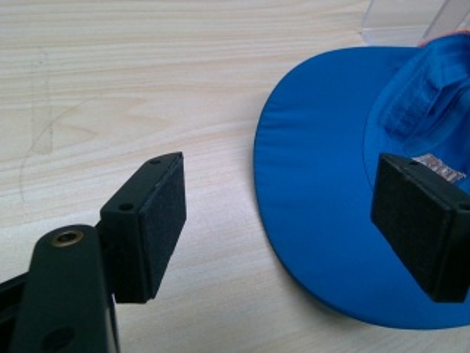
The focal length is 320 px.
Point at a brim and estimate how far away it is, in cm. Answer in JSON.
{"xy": [337, 255], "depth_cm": 15.9}
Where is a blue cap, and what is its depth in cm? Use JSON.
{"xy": [451, 103], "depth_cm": 21.4}
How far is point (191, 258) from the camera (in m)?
0.154
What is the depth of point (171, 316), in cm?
13.9
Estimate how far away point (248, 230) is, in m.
0.166
